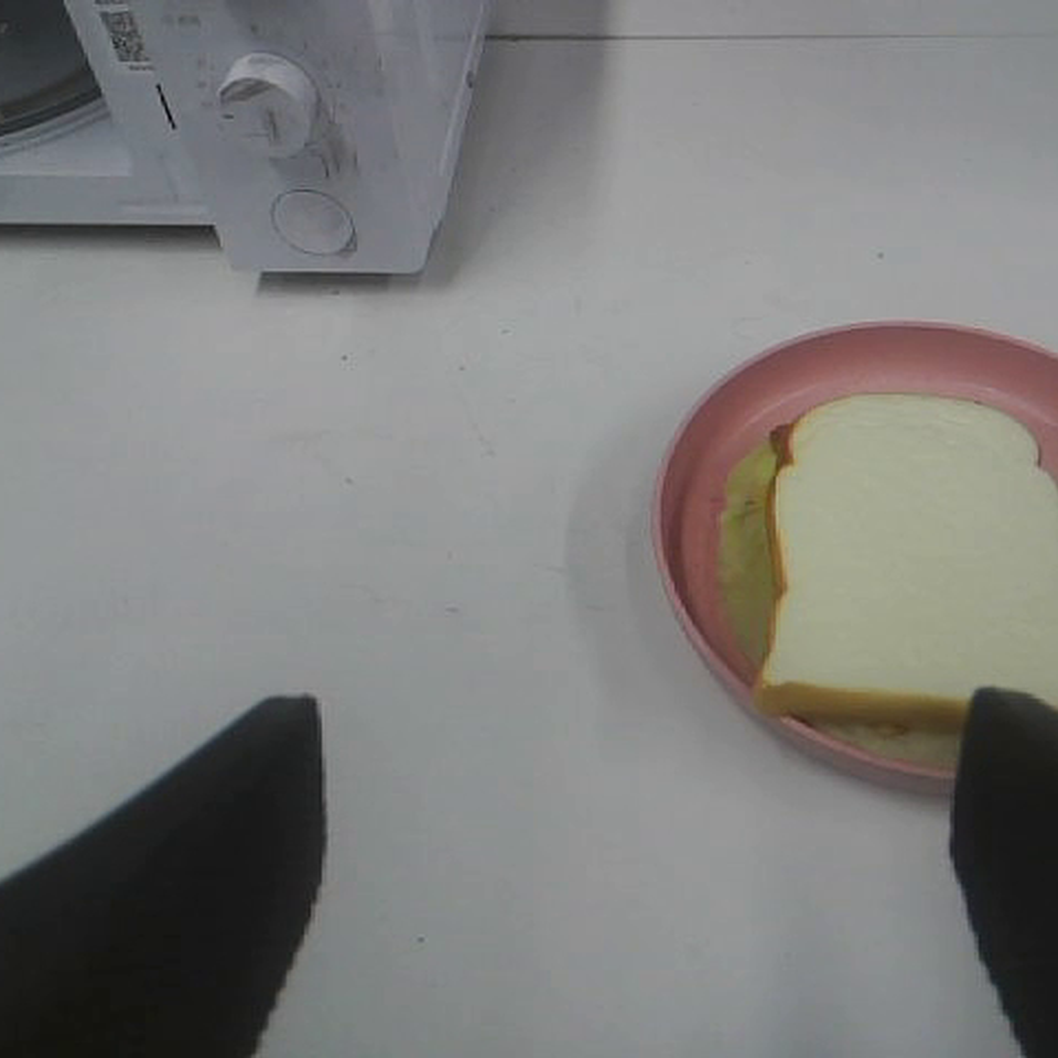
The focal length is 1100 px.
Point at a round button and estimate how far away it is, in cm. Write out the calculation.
Location: (314, 221)
Opposite edges: (274, 222), (351, 222)
Apparent span = 351 - 274 = 77 px
Actual span: about 3.5 cm
Depth = focal length * actual span / apparent span = 1100 * 3.5 / 77 = 50.0 cm
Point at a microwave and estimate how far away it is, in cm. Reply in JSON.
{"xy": [294, 126], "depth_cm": 44.3}
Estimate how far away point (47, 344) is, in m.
0.518
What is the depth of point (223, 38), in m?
0.432
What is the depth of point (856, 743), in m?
0.354
